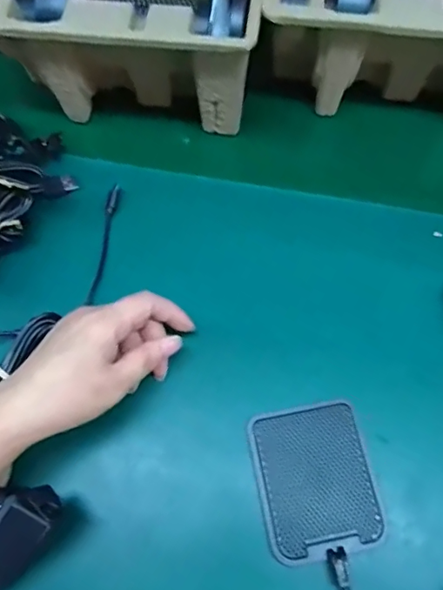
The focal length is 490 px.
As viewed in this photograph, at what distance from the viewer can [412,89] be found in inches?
17.89

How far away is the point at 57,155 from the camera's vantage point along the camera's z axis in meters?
0.441

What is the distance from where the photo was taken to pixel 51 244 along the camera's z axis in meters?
0.431

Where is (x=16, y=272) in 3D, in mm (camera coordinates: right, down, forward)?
(-169, -18, 412)

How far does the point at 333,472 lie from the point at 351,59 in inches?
12.62

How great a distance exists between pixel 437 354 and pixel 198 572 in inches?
9.60

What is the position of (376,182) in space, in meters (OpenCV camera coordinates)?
(0.167, -0.121, 0.531)

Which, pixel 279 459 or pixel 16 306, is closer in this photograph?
pixel 279 459

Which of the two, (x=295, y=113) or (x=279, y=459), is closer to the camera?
(x=279, y=459)

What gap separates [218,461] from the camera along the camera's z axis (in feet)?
1.219

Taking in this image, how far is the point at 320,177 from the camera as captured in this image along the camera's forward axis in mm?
542

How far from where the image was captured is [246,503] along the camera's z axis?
1.187ft

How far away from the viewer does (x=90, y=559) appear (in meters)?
0.334

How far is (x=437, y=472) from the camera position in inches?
13.98

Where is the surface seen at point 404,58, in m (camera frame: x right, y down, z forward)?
(0.155, -0.199, 0.421)

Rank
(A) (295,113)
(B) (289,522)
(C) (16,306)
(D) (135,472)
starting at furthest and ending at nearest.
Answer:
1. (A) (295,113)
2. (C) (16,306)
3. (D) (135,472)
4. (B) (289,522)

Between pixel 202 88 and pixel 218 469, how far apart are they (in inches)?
11.80

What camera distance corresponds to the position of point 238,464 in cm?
37.3

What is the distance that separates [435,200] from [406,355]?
0.217m

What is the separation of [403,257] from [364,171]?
154 millimetres

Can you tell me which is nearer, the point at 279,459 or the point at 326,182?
the point at 279,459

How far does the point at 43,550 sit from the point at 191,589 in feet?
0.349

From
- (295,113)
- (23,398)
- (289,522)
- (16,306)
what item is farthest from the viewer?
(295,113)
